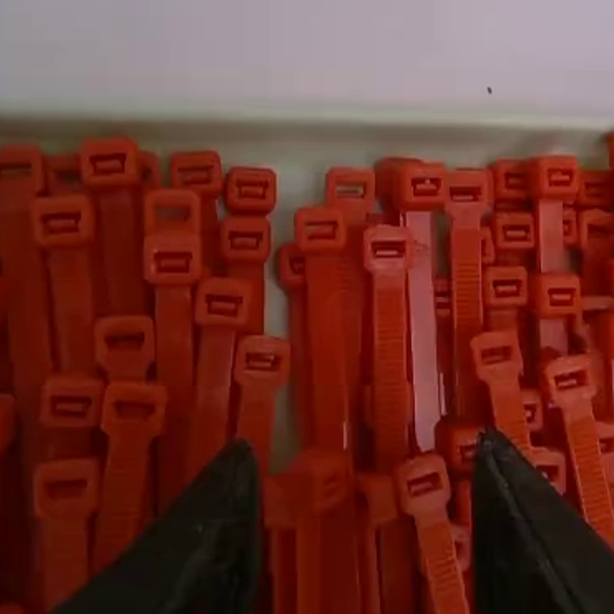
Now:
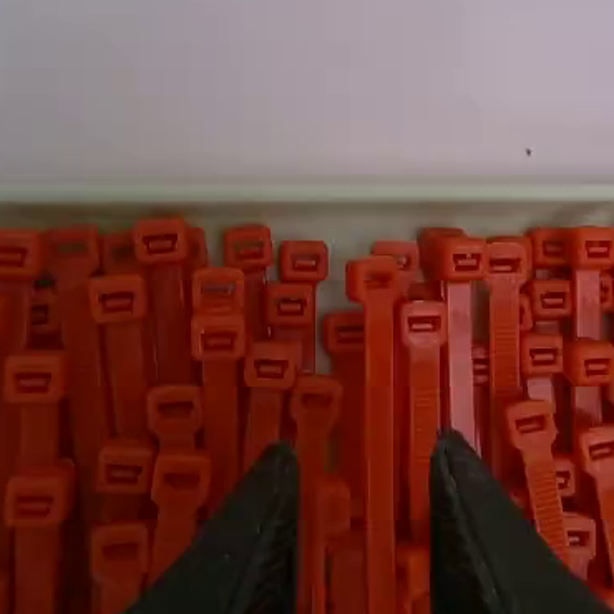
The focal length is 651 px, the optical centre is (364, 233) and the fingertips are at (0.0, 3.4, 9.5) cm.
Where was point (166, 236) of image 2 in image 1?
[115, 156]
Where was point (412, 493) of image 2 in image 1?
[378, 424]
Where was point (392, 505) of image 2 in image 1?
[351, 431]
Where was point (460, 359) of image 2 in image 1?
[421, 291]
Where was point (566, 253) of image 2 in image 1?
[528, 184]
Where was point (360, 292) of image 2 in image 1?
[317, 219]
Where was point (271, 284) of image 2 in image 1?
[223, 217]
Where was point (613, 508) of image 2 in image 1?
[581, 441]
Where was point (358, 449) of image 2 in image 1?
[318, 383]
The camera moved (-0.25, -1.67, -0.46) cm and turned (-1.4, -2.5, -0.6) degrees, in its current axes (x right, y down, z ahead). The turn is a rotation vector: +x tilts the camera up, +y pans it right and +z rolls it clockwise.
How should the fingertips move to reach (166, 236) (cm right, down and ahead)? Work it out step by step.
Match in image 1: (115, 156)
Lens distortion: small
Without the rotation = (115, 156) rotated by (1.4, 2.5, 0.6) degrees = (147, 139)
Parallax in y = 139 - 236 = -97 px
Pixels from centre = 139 - 233 = -94 px
Depth = (focal length * move down - pixels from centre * move ahead) / parallax = (651 * (-1.67) - (-94) * (-0.46)) / (-97) = (-1087.17 - 43.24) / (-97) = -1130.41 / (-97) = 11.7 cm
Right of the camera = (x - centre x) * depth / focal length = (166 - 364) * 11.7 / 651 = -3.6 cm
Down from the camera = (y - centre y) * depth / focal length = (236 - 233) * 11.7 / 651 = 0.1 cm
From the fingertips = (right, down, depth) - fingertips = (-3.6, 0.1, 11.7) - (0.0, 3.4, 9.5) = (-3.6, -3.3, 2.2) cm
Is that point where the fingertips would close? no
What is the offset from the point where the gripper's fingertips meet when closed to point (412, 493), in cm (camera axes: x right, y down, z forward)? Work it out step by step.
Match in image 1: (378, 424)
Lens distortion: small
Without the rotation = (378, 424) rotated by (1.4, 2.5, 0.6) degrees = (404, 407)
Parallax in y = 407 - 493 = -86 px
Pixels from centre = 407 - 233 = 174 px
Depth = (focal length * move down - pixels from centre * move ahead) / parallax = (651 * (-1.67) - 174 * (-0.46)) / (-86) = (-1087.17 - (-80.04)) / (-86) = -1007.13 / (-86) = 11.7 cm
Right of the camera = (x - centre x) * depth / focal length = (412 - 364) * 11.7 / 651 = 0.9 cm
Down from the camera = (y - centre y) * depth / focal length = (493 - 233) * 11.7 / 651 = 4.7 cm
From the fingertips = (right, down, depth) - fingertips = (0.9, 4.7, 11.7) - (0.0, 3.4, 9.5) = (0.9, 1.3, 2.2) cm
Is that point where the fingertips would close? no
